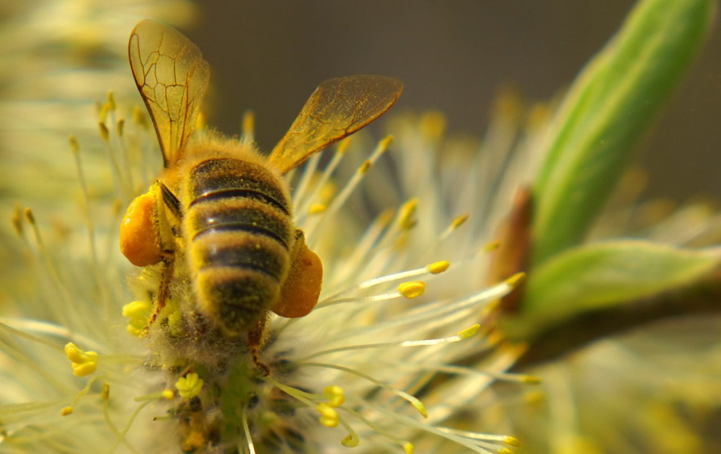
Q: Camera distance of the orange pollen sack at 140,232?
A. 5 cm
B. 3 cm
A: A
